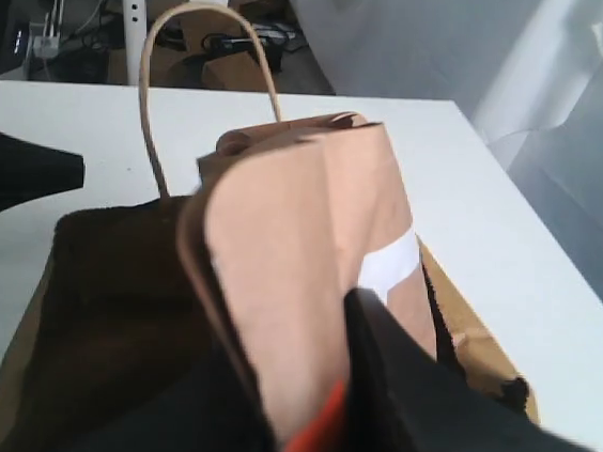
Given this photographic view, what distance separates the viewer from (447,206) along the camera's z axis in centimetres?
71.8

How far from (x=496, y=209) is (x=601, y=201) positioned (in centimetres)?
44.4

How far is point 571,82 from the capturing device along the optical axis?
3.467 feet

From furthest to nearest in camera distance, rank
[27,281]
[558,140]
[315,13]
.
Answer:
[315,13]
[558,140]
[27,281]

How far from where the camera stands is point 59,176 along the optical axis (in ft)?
1.14

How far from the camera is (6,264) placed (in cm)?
52.5

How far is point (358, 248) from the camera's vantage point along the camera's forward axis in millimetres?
122

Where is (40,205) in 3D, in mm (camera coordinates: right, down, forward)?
(-285, -23, 584)

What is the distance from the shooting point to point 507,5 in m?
1.06

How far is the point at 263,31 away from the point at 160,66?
0.59 metres

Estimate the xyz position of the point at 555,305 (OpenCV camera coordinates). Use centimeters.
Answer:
(29.9, 9.3, 62.5)

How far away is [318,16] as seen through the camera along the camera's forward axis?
205.6cm

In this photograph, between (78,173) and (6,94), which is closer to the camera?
(78,173)

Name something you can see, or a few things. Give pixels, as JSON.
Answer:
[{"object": "brown coffee pouch", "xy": [292, 248]}]

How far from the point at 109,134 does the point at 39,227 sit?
0.563ft

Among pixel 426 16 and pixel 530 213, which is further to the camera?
pixel 426 16

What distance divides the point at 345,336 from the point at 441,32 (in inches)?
52.46

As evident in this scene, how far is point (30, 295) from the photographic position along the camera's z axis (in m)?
0.51
